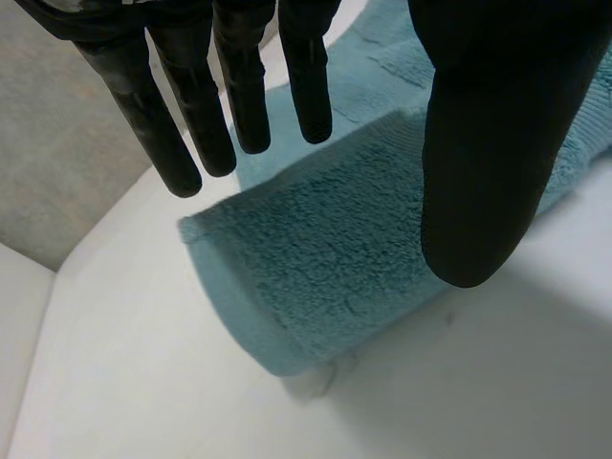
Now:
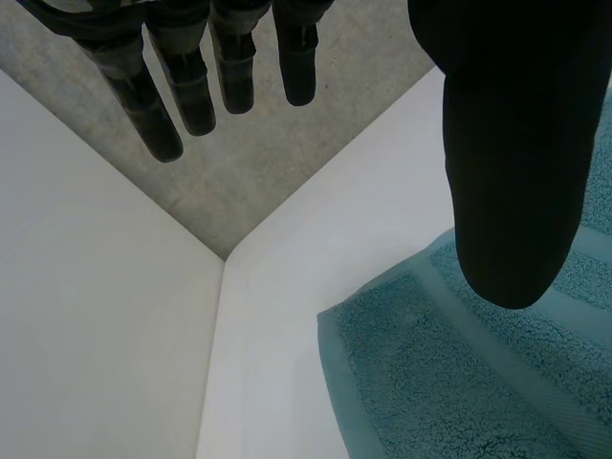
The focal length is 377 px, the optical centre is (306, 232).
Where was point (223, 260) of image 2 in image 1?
[53, 271]
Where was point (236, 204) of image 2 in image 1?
[62, 203]
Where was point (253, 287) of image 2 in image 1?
[81, 291]
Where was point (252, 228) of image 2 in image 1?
[88, 229]
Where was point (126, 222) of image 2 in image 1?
out of view
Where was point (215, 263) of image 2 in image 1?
[42, 273]
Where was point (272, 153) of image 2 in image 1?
[98, 142]
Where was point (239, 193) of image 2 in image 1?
[64, 191]
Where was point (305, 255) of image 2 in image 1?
[135, 245]
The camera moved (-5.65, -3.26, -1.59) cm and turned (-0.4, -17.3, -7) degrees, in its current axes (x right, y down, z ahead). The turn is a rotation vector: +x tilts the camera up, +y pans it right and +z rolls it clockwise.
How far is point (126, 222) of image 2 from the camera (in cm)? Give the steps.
Match in image 1: out of view, so can't triangulate
Depth: about 54.6 cm
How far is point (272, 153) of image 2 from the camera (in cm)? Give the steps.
Match in image 1: (98, 142)
Lens distortion: small
With the camera's turn undone = (98, 142) rotated by (0.4, 17.3, 7) degrees = (239, 133)
Shift in x = 239 - 272 = -33 px
Pixels from centre = 239 - 306 = -67 px
Depth = (focal length * move right - pixels from centre * move ahead) / shift = (377 * (-5.65) - (-67) * (-1.59)) / (-33) = (-2130.05 - 106.53) / (-33) = -2236.58 / (-33) = 67.8 cm
